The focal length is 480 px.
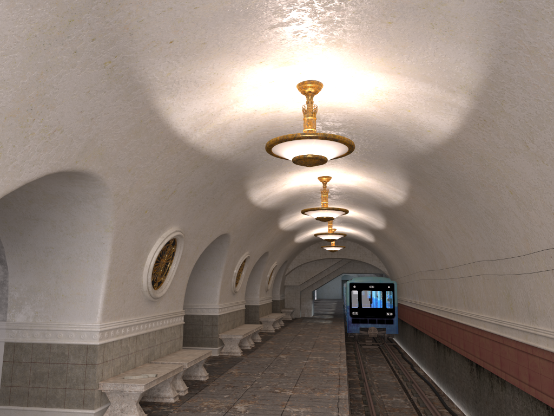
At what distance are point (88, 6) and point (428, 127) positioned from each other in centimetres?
409

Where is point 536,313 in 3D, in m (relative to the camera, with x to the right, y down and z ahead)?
(3.38, 1.38, 6.25)

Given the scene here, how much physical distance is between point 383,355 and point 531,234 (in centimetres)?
1523

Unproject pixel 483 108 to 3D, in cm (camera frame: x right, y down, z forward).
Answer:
(202, -97, 469)

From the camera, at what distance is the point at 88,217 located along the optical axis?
5.82 meters

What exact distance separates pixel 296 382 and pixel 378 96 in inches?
216

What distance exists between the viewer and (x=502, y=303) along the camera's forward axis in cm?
755

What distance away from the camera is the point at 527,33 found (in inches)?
133

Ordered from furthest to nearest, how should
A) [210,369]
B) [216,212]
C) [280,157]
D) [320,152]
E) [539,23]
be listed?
[210,369] → [216,212] → [280,157] → [320,152] → [539,23]

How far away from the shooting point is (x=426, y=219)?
10.1 metres

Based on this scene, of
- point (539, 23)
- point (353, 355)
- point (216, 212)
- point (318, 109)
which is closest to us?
point (539, 23)

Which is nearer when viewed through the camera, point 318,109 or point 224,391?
point 318,109

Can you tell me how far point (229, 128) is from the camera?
629cm

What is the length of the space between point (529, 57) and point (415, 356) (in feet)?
51.6

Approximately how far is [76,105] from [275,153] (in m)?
2.23

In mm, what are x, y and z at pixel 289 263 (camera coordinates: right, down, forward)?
(604, 2751, 23803)

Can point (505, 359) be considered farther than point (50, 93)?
Yes

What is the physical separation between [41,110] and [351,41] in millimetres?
2754

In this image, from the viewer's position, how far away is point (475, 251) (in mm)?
8214

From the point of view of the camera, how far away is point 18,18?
3.04 m

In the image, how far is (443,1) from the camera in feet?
11.6

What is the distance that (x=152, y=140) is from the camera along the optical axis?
212 inches
